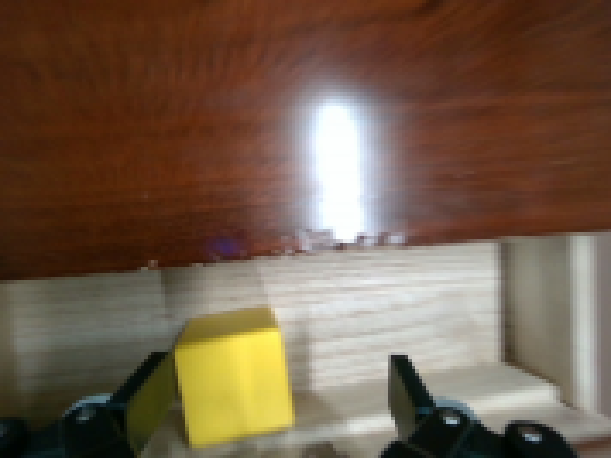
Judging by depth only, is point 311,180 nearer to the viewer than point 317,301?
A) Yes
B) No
A) Yes
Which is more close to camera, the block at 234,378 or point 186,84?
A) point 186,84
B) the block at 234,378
A) point 186,84
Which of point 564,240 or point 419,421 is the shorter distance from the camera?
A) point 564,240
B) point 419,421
B) point 419,421
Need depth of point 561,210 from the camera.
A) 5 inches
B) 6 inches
B) 6 inches
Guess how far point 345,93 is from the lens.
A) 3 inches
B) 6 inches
B) 6 inches
